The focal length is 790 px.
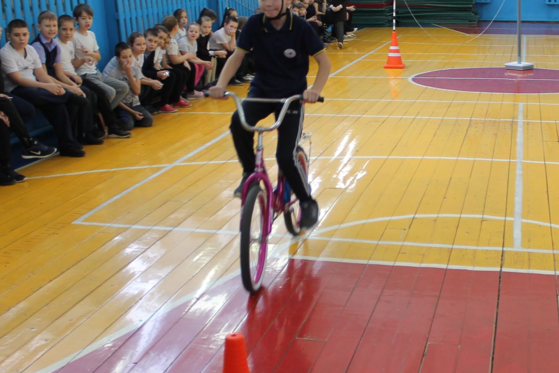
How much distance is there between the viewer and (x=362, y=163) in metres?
6.47

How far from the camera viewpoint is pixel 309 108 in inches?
351

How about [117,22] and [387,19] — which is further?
[387,19]

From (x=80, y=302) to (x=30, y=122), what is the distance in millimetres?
4225

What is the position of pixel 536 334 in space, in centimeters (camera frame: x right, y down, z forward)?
(113, 65, 342)

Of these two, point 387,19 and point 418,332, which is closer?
point 418,332

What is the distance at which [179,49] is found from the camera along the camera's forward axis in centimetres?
942

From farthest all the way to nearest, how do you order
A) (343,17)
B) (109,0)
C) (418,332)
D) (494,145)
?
(343,17), (109,0), (494,145), (418,332)

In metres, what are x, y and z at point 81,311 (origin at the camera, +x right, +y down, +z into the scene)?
(-0.93, 0.59, 3.85)

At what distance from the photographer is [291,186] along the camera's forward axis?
4481 mm

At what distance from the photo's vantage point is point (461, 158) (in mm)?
6491

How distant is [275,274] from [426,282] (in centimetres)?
80

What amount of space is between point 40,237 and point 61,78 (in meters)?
2.74

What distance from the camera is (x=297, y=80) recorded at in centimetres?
430

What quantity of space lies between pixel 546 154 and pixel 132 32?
450cm

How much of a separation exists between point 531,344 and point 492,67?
357 inches

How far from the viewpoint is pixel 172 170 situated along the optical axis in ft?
21.2

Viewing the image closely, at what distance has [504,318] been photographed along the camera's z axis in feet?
11.8

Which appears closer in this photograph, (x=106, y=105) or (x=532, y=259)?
(x=532, y=259)

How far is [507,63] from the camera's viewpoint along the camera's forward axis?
12.0 m

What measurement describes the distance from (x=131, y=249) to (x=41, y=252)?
497 mm

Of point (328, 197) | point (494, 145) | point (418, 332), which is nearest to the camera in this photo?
point (418, 332)

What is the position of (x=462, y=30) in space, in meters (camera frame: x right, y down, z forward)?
(4.17, -3.55, 17.80)
